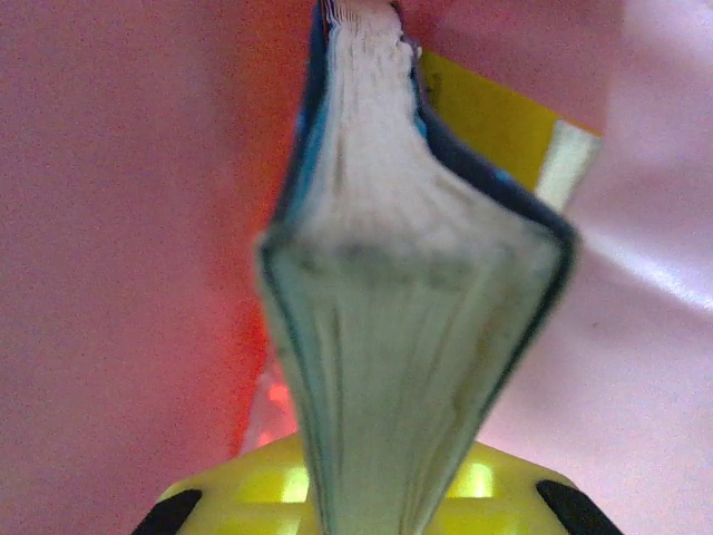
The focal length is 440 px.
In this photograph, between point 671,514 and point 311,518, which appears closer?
point 311,518

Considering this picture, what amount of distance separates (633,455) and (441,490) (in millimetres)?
87

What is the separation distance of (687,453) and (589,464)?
2.5cm

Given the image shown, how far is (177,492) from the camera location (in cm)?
6.4

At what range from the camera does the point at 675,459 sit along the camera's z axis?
4.35 inches

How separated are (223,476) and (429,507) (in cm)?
3.2

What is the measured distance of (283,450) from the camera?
2.98 inches

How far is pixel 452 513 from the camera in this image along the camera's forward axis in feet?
0.190

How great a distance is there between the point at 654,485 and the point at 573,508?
0.080 metres

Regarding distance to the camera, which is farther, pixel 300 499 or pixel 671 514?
pixel 671 514

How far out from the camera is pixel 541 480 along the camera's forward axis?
6.3 cm

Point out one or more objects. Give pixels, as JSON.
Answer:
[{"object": "pink fabric", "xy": [110, 222]}]

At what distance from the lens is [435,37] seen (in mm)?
170

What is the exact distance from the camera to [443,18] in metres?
0.166

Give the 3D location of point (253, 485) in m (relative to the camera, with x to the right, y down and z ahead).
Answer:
(-0.018, 0.036, 0.071)

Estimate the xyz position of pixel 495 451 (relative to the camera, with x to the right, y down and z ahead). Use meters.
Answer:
(0.023, 0.031, 0.073)

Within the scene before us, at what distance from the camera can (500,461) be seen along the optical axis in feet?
0.229
